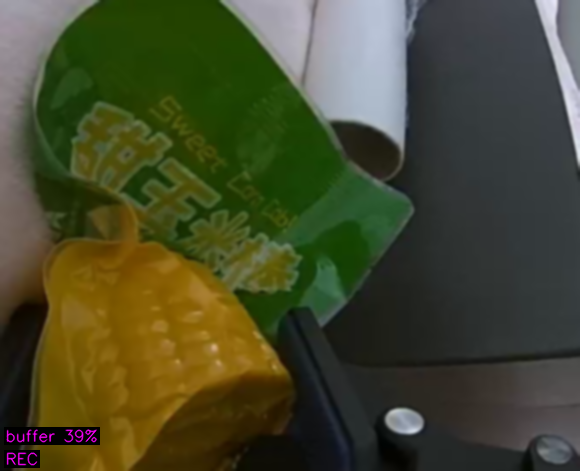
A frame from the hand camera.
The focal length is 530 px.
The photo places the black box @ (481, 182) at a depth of 7.3 in.
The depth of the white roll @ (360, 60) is 7.5 in.
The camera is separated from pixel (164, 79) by 4.0 in.
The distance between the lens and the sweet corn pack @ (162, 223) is 4.4 in.
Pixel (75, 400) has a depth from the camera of 3.1 in.
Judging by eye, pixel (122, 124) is 4.0 in from the camera.
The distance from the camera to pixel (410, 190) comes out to 7.9 in.
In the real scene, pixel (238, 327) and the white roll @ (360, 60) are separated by 5.2 in, point to point.
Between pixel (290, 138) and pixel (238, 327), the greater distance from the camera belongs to pixel (290, 138).
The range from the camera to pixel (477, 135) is 7.8 in.
